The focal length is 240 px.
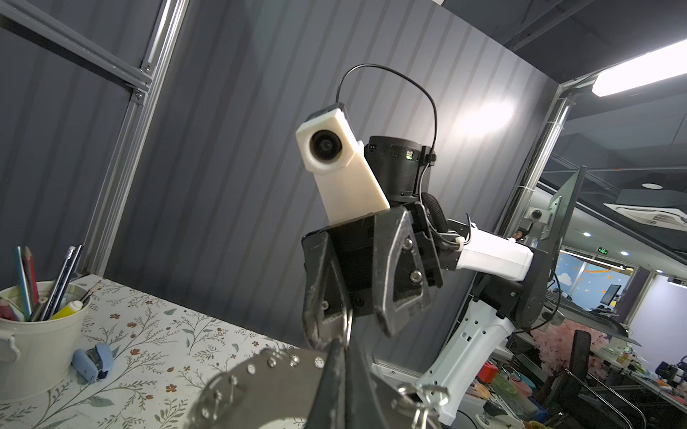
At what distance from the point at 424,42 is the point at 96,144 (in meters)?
0.814

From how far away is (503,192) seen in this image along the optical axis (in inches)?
28.53

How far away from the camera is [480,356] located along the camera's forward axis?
0.412 meters

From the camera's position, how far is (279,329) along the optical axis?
700 mm

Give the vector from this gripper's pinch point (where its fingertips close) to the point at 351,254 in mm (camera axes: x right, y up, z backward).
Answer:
(7, 23, -89)

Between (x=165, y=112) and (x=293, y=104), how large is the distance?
0.316 metres

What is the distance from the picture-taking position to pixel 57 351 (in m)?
0.336

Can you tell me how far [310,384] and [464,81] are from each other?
2.573ft

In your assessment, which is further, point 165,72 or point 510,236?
point 510,236

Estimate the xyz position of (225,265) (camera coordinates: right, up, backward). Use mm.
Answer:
(-324, -130, -660)

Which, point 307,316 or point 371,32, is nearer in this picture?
point 307,316

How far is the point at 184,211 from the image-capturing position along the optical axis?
0.631 m

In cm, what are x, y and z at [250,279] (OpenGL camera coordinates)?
(-26.0, -16.8, -67.3)

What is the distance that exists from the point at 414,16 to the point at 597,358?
10.442 feet

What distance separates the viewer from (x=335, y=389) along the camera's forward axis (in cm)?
6.9

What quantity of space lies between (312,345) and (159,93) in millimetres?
728

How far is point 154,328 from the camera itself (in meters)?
0.513

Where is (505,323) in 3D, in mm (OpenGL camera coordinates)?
(272, -171, -404)

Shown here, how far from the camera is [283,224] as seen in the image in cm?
66.3

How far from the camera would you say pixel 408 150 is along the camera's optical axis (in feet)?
0.786

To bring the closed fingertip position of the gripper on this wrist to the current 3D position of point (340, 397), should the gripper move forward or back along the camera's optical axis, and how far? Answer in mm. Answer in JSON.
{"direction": "back", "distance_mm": 27}

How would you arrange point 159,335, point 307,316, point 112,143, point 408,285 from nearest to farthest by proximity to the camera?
point 307,316, point 408,285, point 159,335, point 112,143

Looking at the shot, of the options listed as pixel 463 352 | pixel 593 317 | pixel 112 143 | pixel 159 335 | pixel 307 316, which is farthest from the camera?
pixel 593 317

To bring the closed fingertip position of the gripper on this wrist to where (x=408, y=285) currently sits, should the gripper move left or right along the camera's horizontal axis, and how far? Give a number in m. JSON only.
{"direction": "right", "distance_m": 0.045}

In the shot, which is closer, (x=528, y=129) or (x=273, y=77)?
(x=273, y=77)

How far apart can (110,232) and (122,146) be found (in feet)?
0.685

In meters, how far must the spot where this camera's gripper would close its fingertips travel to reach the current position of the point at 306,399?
0.029
